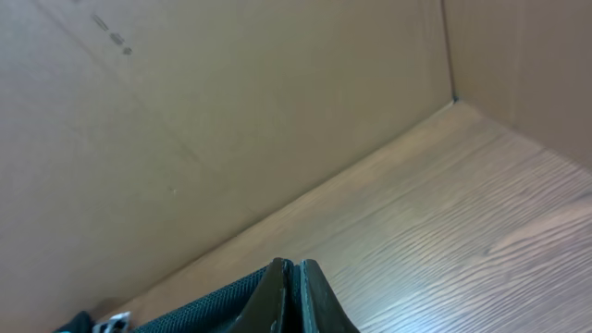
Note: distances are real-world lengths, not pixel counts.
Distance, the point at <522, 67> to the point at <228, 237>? 823 millimeters
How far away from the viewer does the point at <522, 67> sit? 598 millimeters
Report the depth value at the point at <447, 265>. 587 millimeters
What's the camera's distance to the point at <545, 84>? 572 millimeters
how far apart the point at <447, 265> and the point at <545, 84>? 398 millimeters
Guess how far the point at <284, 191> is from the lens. 856 millimeters
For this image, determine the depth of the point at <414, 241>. 646 millimeters
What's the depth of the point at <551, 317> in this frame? 474 millimeters
